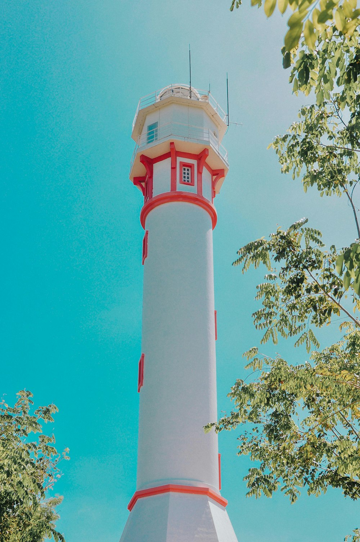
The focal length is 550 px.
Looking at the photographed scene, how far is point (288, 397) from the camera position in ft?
38.6

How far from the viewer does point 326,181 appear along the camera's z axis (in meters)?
11.0

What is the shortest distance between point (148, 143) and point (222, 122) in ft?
13.1

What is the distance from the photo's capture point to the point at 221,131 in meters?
26.3

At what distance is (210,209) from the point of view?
23.4 meters

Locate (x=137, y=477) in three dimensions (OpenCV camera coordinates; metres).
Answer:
(-1.40, 6.85, 18.17)

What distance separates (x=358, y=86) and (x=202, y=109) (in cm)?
1810

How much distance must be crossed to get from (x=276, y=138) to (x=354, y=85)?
338 centimetres

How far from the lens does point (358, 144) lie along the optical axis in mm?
10016

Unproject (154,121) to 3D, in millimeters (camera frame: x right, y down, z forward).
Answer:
(-1190, -6932, 25312)

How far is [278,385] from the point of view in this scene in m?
11.6

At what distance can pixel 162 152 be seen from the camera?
24219mm

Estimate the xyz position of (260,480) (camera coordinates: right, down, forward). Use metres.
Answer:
(1.73, 4.50, 11.77)

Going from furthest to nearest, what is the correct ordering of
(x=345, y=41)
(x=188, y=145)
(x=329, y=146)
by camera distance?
(x=188, y=145), (x=329, y=146), (x=345, y=41)

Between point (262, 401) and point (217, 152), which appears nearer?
point (262, 401)

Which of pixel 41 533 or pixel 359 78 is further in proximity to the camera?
pixel 41 533

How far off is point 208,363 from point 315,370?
31.4ft

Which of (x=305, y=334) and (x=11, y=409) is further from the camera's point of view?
(x=11, y=409)

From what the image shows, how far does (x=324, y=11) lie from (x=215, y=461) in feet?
54.0

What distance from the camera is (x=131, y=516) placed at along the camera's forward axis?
17328mm

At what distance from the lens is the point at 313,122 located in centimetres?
1096

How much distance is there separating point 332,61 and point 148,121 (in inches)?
789

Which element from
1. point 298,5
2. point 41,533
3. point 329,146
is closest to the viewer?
point 298,5
